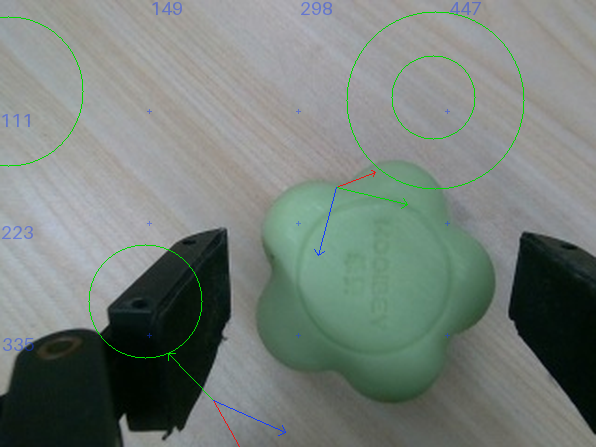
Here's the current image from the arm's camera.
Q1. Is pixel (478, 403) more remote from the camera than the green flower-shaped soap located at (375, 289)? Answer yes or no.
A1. yes

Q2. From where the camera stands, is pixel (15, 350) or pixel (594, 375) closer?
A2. pixel (594, 375)

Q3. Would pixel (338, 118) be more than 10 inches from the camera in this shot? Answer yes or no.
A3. no

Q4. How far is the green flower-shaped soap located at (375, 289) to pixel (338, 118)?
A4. 2.8 inches

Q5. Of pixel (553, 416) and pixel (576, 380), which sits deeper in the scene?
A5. pixel (553, 416)

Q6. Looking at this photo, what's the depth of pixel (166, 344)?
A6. 2.6 inches

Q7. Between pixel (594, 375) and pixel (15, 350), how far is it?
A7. 6.4 inches

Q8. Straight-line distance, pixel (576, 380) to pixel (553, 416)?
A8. 3.0 inches

